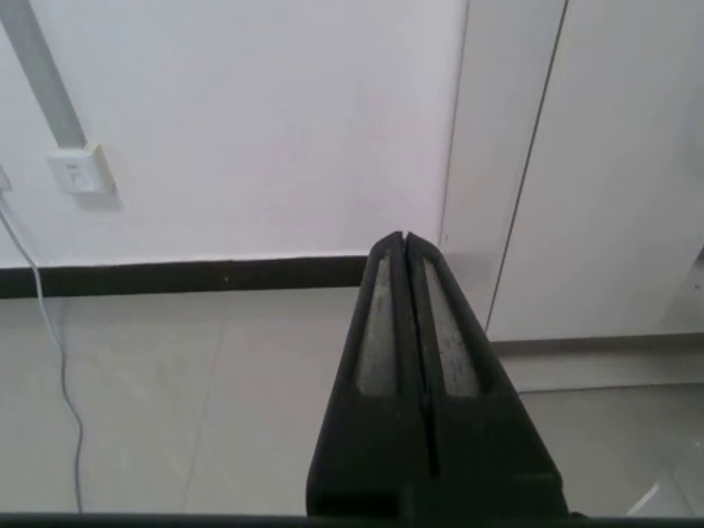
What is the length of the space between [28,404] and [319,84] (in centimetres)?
71.3

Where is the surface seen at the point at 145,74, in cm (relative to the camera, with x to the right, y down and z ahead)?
(-30.9, -28.5, 71.4)

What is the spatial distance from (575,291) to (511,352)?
21.1 centimetres

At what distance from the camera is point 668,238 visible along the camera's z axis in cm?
60.7

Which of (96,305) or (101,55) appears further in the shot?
(96,305)

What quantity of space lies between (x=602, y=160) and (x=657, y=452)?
1.745ft

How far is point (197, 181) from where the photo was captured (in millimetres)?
824

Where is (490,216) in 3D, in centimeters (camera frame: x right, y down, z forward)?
(17.2, -6.0, 58.9)

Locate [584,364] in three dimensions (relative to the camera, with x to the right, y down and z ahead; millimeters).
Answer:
(413, 179, 828)

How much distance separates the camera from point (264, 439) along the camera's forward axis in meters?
0.76

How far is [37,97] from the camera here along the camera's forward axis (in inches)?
27.73

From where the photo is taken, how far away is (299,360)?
863 millimetres

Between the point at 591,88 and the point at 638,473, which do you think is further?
the point at 638,473

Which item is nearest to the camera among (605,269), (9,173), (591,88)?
(591,88)

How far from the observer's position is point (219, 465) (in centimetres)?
72.8

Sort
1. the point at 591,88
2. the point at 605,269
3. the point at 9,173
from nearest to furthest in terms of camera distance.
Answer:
the point at 591,88 < the point at 605,269 < the point at 9,173

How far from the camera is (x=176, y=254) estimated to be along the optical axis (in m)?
0.91

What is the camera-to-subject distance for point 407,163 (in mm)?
830

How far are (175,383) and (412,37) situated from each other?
68.7cm

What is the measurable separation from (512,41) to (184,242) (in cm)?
67.1

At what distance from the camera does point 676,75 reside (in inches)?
18.35

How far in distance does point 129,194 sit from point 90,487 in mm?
472

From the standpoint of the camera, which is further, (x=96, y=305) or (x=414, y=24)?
(x=96, y=305)
